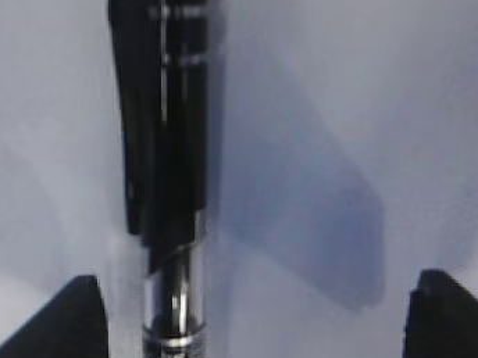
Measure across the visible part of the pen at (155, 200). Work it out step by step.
Physical size ≈ 1.4 cm
Opposite edges: (125, 200), (206, 200)
Apparent size = 206 - 125 = 81 px
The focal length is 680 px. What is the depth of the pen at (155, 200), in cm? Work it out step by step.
Depth = focal length · physical size / apparent size = 680 · 1.4 / 81 = 11.8 cm
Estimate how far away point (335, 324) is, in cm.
13.2
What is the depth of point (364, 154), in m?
0.122
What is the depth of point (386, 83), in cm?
11.8
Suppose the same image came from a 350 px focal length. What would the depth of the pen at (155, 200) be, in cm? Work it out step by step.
Depth = focal length · physical size / apparent size = 350 · 1.4 / 81 = 6.0 cm
